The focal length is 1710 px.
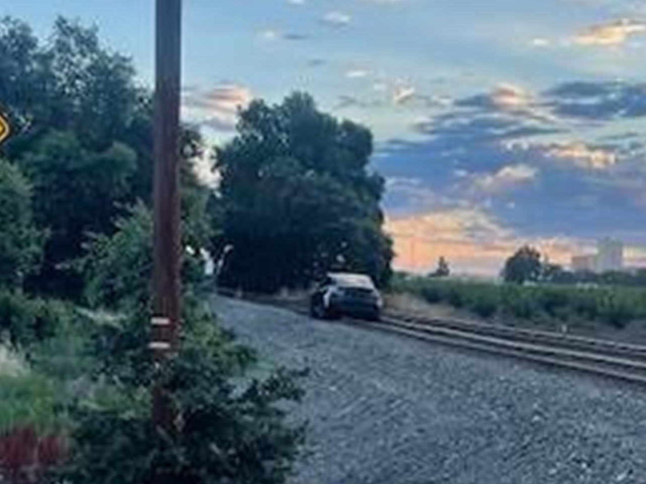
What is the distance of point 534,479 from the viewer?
1702 centimetres

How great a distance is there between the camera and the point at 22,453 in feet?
59.0

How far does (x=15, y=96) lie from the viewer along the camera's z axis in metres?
72.8

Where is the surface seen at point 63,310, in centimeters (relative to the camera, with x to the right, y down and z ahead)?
(-613, 163, 4059)

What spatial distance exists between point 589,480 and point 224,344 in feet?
12.3

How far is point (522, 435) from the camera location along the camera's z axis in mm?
19431

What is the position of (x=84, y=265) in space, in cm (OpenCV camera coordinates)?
(-245, 24, 1763)

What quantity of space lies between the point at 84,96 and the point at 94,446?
59.4 m

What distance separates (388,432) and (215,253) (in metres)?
4.70

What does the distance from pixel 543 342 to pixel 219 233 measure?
23.9 m

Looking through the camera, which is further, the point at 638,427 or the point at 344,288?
the point at 344,288

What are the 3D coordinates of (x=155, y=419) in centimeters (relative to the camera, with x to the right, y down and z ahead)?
(-153, 162, 1564)

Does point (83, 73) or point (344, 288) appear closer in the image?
point (344, 288)

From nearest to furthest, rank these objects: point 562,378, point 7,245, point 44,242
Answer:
point 562,378 → point 7,245 → point 44,242

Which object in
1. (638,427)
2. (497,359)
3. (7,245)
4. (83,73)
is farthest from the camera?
(83,73)

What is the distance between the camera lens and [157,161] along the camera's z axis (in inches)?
639

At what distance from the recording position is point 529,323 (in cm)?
7202

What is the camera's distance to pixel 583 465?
1705cm

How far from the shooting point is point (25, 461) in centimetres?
1796

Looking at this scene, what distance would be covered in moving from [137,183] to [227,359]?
51.7 m

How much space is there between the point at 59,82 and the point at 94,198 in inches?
506

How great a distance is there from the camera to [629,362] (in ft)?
105

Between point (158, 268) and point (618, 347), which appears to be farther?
point (618, 347)
